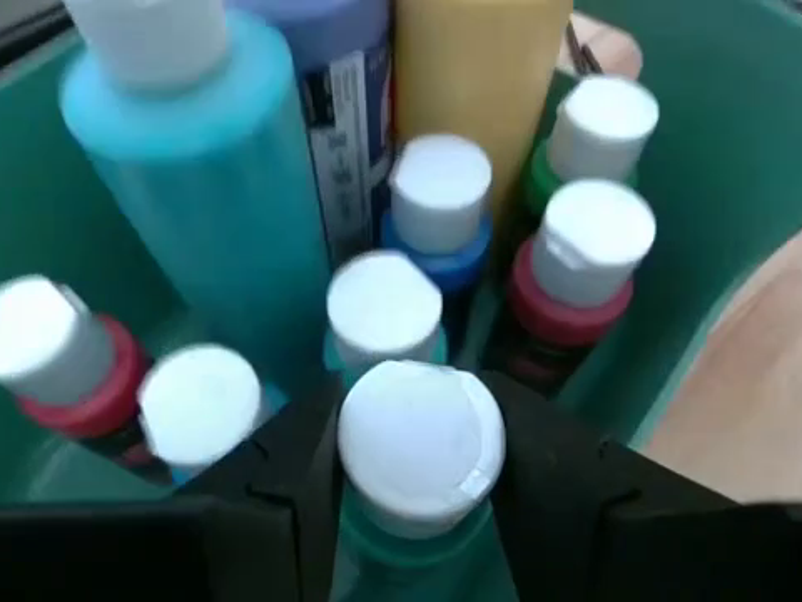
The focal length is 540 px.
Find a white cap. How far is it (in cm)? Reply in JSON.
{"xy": [420, 425], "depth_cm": 8.7}
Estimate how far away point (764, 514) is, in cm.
3.8
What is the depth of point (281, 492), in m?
0.06
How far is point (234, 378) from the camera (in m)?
0.12
